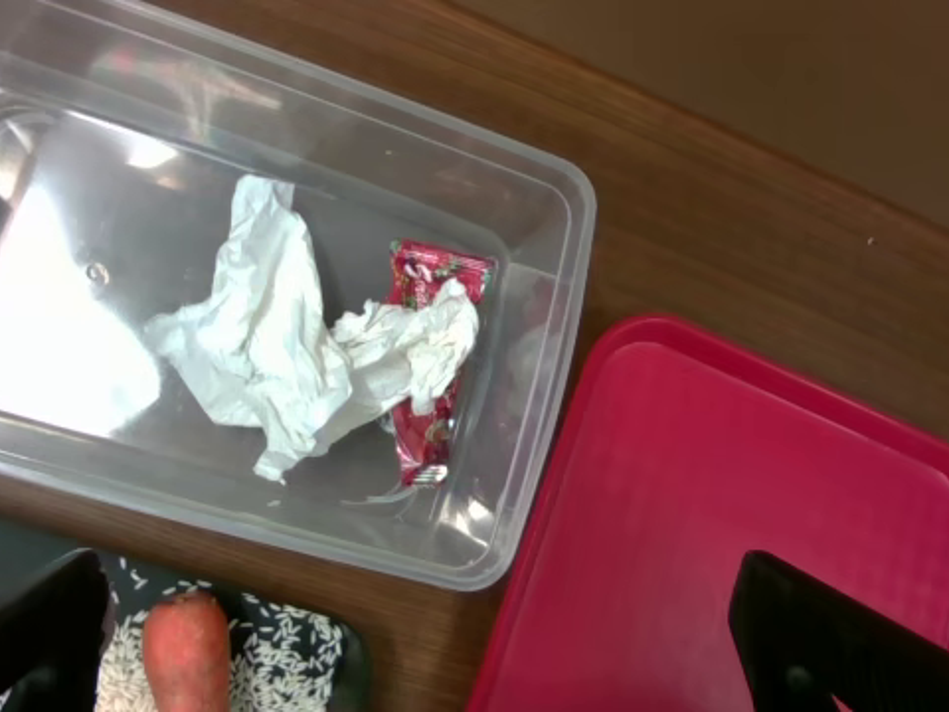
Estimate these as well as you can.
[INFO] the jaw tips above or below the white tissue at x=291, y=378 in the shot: below
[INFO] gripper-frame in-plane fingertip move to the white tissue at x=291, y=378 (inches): 2.5 to the left and 2.8 down
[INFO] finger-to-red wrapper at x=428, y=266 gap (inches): 10.4
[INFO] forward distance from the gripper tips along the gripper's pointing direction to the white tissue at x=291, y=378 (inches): 7.8
